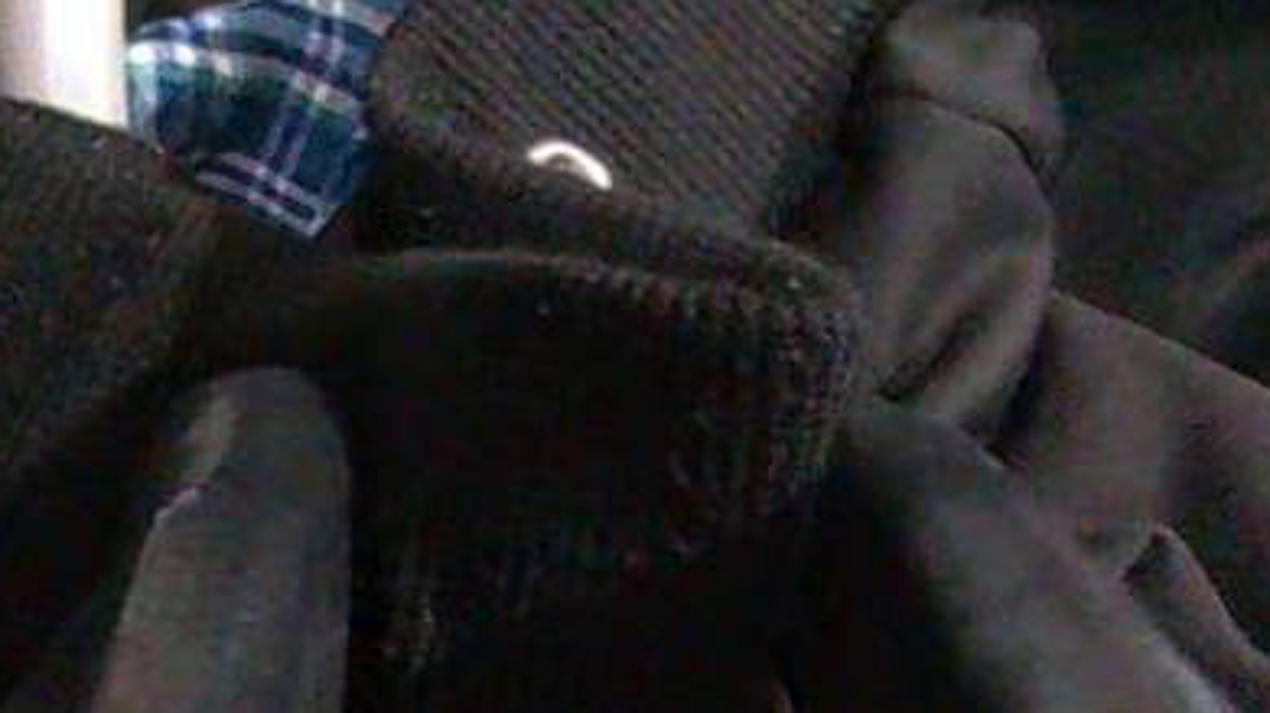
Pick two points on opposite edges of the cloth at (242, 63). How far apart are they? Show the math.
True size: about 2.1 cm
Endpoints: (142, 30), (358, 101)
Size in pixels = sqrt((358 - 142)^2 + (101 - 30)^2) = 227 px
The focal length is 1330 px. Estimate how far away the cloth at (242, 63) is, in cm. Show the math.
Distance = focal length * true size / size in pixels = 1330 * 2.1 / 227 = 12.3 cm
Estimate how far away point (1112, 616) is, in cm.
6.7
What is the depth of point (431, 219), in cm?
10.9
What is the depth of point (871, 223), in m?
0.133
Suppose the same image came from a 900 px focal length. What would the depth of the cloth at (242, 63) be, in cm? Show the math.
Distance = focal length * true size / size in pixels = 900 * 2.1 / 227 = 8.3 cm
